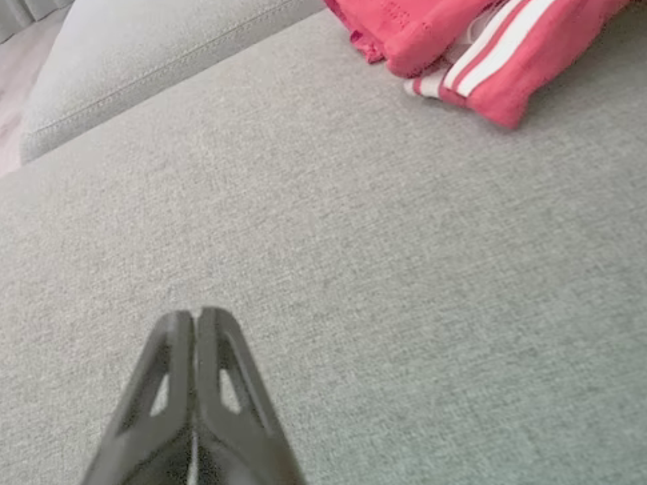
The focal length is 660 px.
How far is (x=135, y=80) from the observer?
662 millimetres

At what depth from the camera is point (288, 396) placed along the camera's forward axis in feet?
0.637

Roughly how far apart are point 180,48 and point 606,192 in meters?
0.536

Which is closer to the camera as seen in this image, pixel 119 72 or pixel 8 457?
pixel 8 457

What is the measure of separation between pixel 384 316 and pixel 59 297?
5.73 inches

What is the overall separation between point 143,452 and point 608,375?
13.4cm

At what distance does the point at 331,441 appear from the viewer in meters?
0.180

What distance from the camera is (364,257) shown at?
8.88 inches

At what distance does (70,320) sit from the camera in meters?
0.253

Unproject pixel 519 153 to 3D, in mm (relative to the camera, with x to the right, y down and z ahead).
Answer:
(64, -29, 240)

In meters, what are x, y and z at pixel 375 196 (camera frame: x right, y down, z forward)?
(0.018, -0.016, 0.247)

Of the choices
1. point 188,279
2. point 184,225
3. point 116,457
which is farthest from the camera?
point 184,225

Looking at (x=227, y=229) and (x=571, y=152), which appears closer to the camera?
(x=571, y=152)

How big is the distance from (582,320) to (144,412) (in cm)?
13.8

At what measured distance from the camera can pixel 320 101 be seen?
0.320 m

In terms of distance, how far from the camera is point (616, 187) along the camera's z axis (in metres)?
0.215

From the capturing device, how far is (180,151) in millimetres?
336

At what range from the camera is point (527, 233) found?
212 mm

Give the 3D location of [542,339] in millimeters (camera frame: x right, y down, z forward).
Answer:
(56, 26, 185)

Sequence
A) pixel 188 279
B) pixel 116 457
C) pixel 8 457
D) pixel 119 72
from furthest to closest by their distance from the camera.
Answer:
1. pixel 119 72
2. pixel 188 279
3. pixel 8 457
4. pixel 116 457

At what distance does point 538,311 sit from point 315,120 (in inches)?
5.90
